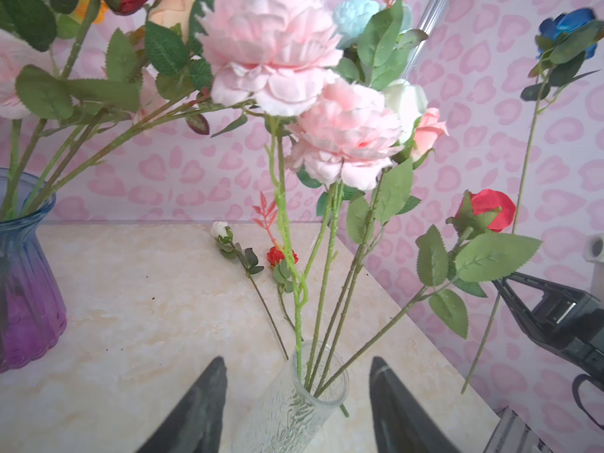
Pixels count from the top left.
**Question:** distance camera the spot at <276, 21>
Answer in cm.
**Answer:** 10.9 cm

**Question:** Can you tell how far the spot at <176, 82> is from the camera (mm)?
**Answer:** 232 mm

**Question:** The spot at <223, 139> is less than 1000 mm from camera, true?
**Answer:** yes

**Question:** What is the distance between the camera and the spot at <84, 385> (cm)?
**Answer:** 33.1 cm

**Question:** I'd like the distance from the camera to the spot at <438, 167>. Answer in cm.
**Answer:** 75.5 cm

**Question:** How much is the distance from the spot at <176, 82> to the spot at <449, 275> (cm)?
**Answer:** 32.4 cm

